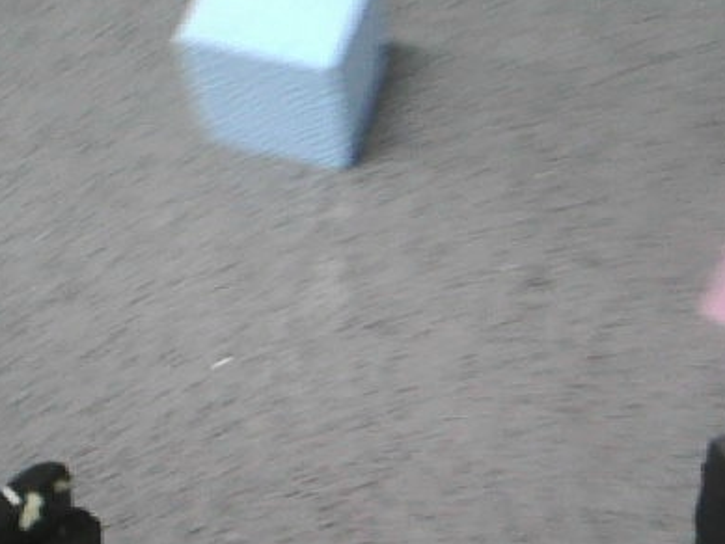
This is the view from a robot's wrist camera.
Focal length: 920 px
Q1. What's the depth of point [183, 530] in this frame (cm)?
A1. 29.7

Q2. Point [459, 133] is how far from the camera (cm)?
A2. 38.1

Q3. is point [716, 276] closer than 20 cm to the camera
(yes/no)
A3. no

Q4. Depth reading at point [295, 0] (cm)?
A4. 34.0

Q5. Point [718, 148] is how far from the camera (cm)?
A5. 37.2

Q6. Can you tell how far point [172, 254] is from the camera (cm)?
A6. 35.2

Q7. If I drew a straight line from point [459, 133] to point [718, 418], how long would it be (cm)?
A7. 15.1

